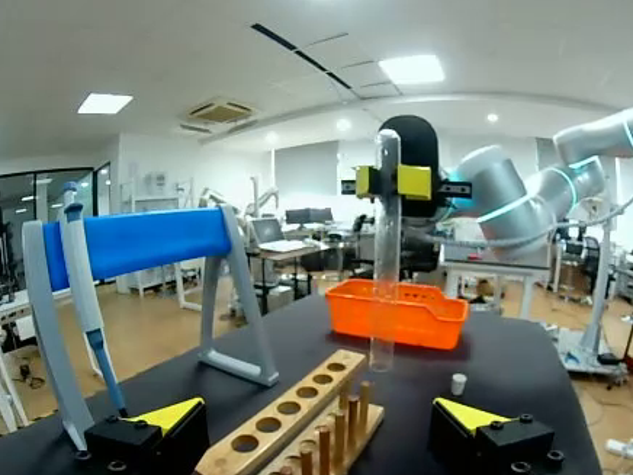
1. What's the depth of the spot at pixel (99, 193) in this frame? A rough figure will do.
16 feet
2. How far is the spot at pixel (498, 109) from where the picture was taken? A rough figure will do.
11 feet
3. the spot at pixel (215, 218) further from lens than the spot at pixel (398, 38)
No
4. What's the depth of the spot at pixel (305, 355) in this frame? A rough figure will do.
2 feet
